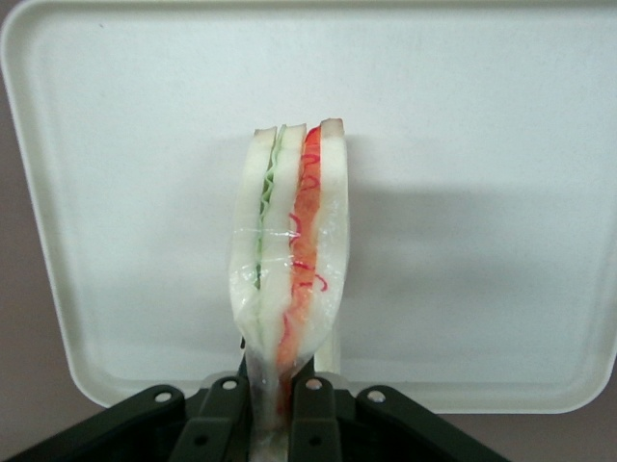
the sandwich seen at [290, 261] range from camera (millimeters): 137
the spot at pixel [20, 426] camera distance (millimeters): 292
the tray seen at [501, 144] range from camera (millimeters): 225
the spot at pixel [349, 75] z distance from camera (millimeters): 215
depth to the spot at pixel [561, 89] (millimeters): 215
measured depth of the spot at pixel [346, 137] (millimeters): 225
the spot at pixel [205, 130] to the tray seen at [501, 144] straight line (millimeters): 179
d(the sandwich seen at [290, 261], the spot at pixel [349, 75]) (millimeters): 132
